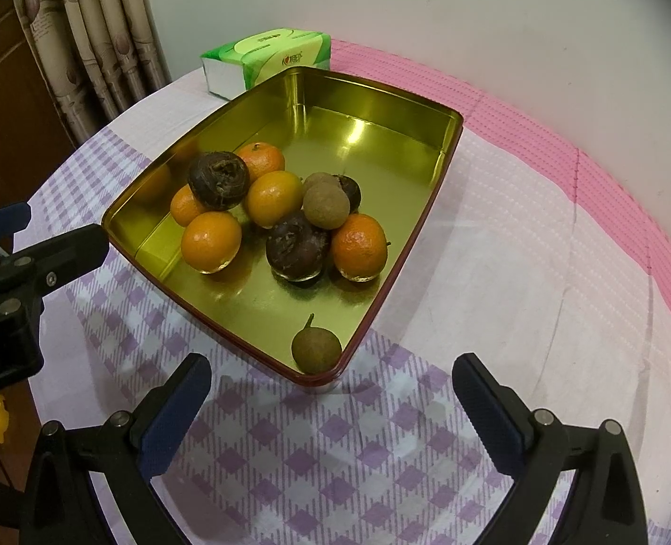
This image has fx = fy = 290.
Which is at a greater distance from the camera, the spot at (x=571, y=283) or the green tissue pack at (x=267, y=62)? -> the green tissue pack at (x=267, y=62)
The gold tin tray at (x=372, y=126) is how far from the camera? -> about 25.9cm
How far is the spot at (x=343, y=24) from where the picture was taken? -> about 37.3cm
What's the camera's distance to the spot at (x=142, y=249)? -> about 18.6cm
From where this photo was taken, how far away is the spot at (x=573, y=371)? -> about 15.2cm
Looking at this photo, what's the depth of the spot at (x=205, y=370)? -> about 9.7cm
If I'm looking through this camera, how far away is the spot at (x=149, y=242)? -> about 18.9cm
